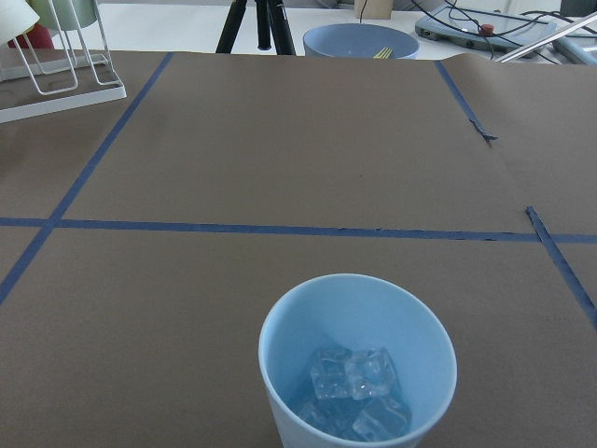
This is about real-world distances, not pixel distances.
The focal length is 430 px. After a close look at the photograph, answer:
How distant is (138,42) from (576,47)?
971 millimetres

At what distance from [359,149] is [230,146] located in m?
0.134

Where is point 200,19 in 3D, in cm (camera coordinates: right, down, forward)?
(-25.6, -53.7, 112.3)

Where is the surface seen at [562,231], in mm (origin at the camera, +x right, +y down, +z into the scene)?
(219, 4, 359)

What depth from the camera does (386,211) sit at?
1.228 feet

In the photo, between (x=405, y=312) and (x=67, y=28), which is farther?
(x=67, y=28)

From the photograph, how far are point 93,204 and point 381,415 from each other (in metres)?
0.290

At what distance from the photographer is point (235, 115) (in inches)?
19.80

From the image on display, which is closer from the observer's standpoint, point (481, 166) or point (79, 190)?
point (79, 190)

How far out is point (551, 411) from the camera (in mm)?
241

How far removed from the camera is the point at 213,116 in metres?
0.502

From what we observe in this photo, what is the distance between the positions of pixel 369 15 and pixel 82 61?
0.808 m

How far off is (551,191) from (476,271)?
0.477ft

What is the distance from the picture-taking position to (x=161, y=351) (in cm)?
26.6

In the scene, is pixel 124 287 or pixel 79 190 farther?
pixel 79 190

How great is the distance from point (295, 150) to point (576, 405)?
0.315 m

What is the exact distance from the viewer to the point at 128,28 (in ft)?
3.468

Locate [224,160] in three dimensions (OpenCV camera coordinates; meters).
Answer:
(-0.074, -0.066, 0.431)

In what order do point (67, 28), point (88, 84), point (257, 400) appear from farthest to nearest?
point (88, 84) → point (67, 28) → point (257, 400)

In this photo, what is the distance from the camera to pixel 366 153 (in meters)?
0.446

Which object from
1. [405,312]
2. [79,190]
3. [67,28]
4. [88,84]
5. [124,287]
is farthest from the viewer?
[88,84]

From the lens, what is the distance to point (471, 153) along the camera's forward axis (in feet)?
1.478

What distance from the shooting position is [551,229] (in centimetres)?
36.0
